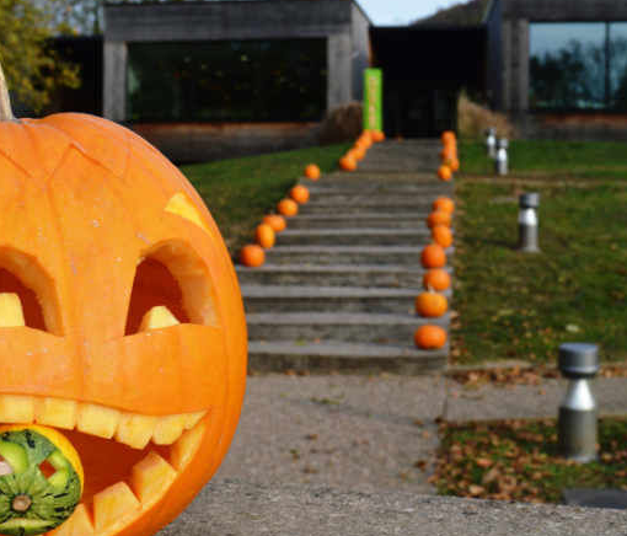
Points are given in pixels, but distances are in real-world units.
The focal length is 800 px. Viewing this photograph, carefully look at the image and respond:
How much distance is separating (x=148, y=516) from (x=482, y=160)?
16.1 meters

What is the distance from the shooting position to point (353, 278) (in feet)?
32.3

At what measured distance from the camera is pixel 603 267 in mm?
9554

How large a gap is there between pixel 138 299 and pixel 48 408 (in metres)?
0.64

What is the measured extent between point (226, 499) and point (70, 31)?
41.7 ft

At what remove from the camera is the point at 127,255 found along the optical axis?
2.08m

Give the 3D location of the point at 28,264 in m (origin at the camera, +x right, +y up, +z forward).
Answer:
(-0.72, 0.01, 2.01)

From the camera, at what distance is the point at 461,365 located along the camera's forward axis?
25.1ft

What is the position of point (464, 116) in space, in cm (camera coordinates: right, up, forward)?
(400, 404, 2119)

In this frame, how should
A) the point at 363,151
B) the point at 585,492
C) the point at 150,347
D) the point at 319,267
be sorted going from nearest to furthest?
1. the point at 150,347
2. the point at 585,492
3. the point at 319,267
4. the point at 363,151

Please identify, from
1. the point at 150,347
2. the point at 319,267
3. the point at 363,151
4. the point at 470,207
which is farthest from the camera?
the point at 363,151

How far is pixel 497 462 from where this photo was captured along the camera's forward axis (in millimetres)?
5451

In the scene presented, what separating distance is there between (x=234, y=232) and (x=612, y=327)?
5.57 meters

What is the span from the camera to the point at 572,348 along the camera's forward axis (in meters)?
5.51

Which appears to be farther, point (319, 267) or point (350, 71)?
point (350, 71)

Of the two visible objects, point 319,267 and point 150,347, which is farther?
point 319,267

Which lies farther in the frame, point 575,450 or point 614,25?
point 614,25

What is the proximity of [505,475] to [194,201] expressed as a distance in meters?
3.60

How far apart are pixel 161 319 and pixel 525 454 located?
13.5 feet

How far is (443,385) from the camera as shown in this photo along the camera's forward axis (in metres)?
7.32

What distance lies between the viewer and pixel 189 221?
2.31 m

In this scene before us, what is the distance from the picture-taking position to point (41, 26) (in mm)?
13728

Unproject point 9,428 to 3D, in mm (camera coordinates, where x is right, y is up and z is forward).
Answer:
(-715, -376, 1873)
